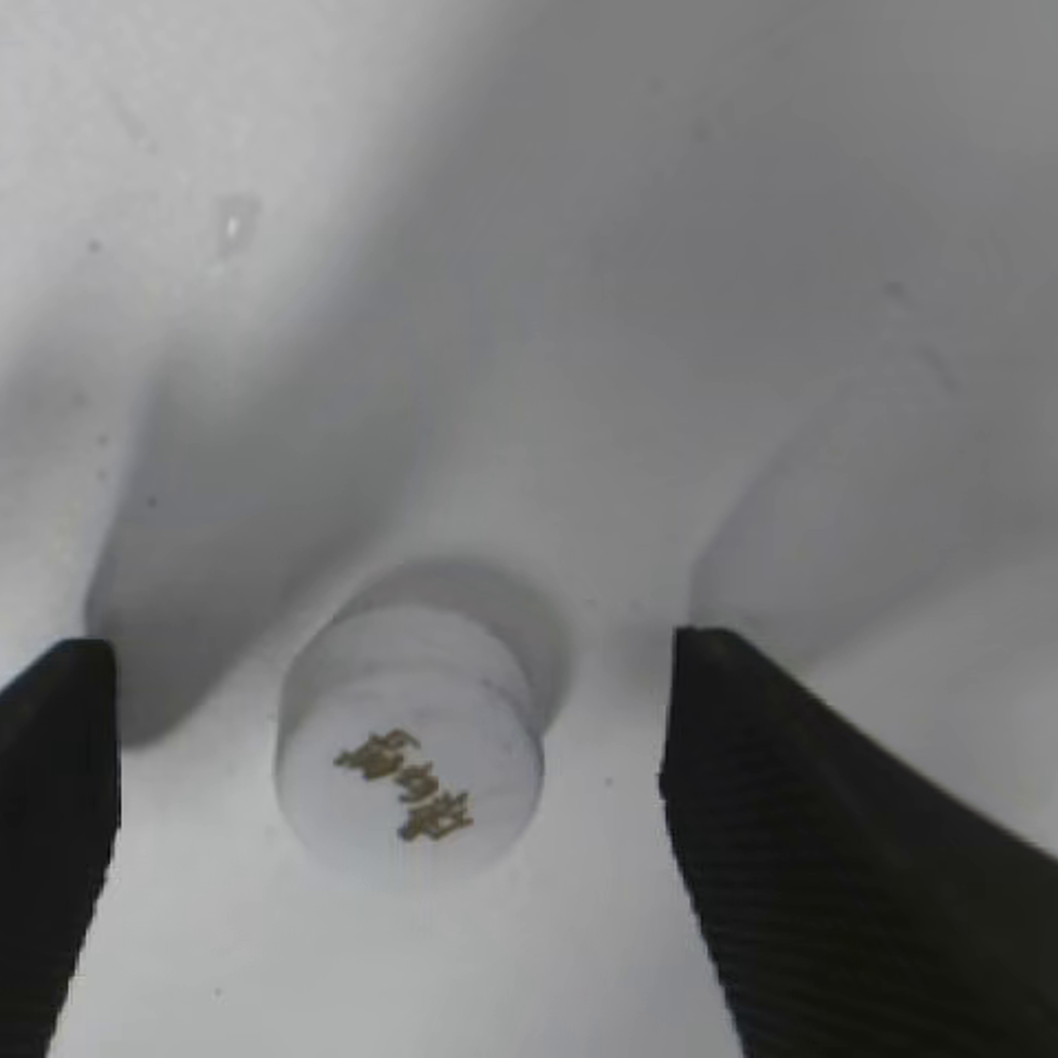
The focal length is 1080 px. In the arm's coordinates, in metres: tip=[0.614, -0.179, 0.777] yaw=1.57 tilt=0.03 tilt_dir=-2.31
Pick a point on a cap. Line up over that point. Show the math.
Cap: at (413, 748)
Where the gripper would land: (397, 716)
Error right in the picture ≈ 0.002 m
Error up in the picture ≈ 0.006 m (measured in the arm's xy plane; from this camera angle, the point appears below the landing spot)
Picture right, in the arm's axes = (cos(yaw), sin(yaw)) = (cos(1.57), sin(1.57)) = (0.001, 1.000)
Picture up, in the arm's axes = (-sin(yaw), cos(yaw)) = (-1.000, 0.001)
Move = error right * picture right + error up * picture up = 0.002 * (0.001, 1.000) + 0.006 * (-1.000, 0.001) = (-0.006, 0.002) m
Target = tip + move = (0.614, -0.179) + (-0.006, 0.002) = (0.608, -0.177) m
Distance to move = sqrt((-0.006)^2 + 0.002^2) = 0.006 m
Lined up to begin with (within 0.02 m)? 0.006 < 0.02, so yes
